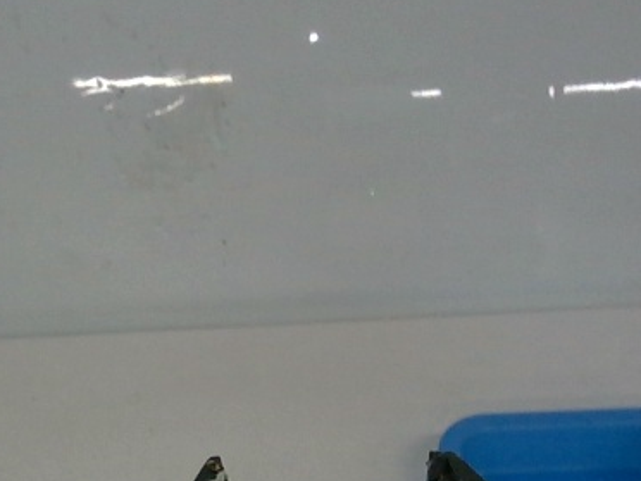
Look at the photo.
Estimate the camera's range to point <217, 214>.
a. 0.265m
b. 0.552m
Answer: b
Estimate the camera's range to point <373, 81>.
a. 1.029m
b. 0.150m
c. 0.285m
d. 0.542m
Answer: d
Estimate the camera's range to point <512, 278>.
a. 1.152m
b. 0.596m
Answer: b
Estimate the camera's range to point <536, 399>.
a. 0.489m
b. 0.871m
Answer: a
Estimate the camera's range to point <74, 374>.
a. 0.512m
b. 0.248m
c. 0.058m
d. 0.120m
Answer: a
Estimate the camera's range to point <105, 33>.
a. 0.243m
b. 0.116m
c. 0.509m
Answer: c
